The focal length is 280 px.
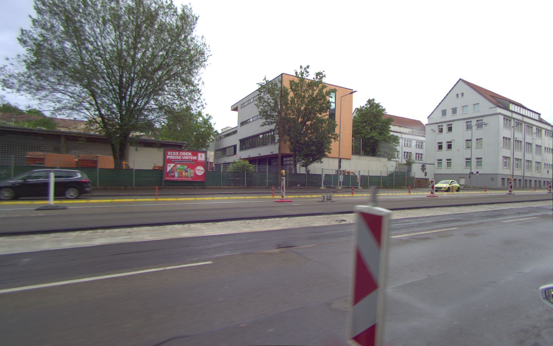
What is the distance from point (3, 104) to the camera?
18.6 meters

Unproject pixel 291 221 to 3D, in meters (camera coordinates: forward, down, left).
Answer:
(9.16, 1.44, -0.43)

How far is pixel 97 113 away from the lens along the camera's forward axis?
23.3 metres

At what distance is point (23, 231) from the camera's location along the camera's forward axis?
21.8ft

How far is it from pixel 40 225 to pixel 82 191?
424 inches

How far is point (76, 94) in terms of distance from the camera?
2073cm

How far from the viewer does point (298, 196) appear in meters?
17.5

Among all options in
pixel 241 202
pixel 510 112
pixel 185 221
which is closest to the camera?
pixel 185 221

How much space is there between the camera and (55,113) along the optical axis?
1870 centimetres

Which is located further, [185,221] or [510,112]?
[510,112]

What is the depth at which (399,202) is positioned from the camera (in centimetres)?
1460

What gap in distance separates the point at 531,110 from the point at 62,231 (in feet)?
295

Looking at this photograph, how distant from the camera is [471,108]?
58.6 metres

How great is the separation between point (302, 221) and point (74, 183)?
14465mm

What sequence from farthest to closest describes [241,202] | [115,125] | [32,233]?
[115,125]
[241,202]
[32,233]

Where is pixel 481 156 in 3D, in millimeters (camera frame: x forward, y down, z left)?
(56828, -3551, -40724)

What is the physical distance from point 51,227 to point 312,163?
34528 millimetres

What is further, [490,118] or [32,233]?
[490,118]

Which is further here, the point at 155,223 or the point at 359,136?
the point at 359,136

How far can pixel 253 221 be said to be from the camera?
9.01 meters

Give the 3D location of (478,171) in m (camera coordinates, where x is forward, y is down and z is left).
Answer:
(57.76, -0.67, -40.68)

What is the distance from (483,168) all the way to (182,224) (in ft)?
215

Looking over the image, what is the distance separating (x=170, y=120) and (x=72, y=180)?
9680 millimetres
